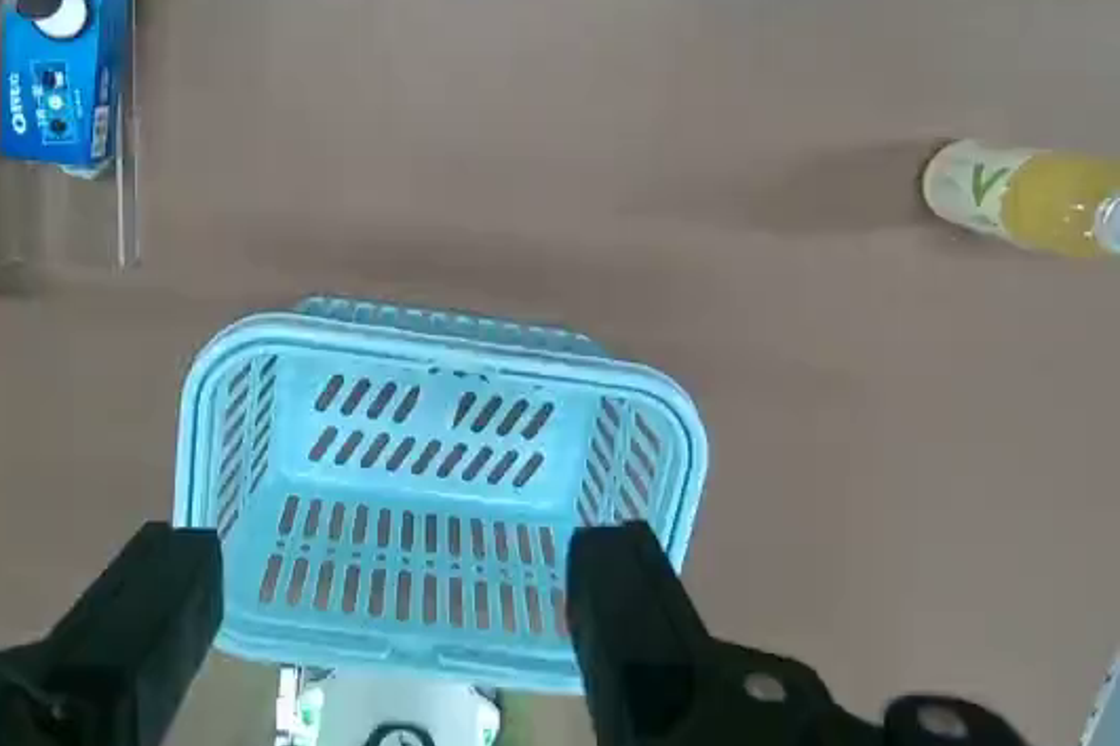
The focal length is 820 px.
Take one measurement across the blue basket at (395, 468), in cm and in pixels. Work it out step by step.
Physical span: about 31.9 cm
Opposite edges: (178, 466), (690, 523)
Span in the image = sqrt((690 - 178)^2 + (523 - 466)^2) = 515 px
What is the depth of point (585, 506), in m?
0.67
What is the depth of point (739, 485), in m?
0.70
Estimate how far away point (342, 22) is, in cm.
59.7
